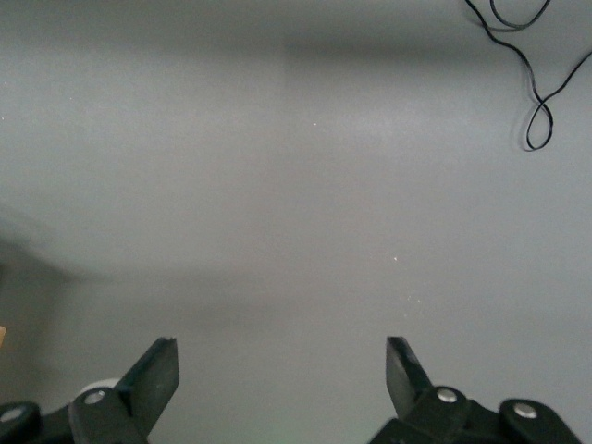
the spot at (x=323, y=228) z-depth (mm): 597
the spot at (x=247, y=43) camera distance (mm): 557
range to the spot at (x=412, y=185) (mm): 581
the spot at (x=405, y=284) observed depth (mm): 606
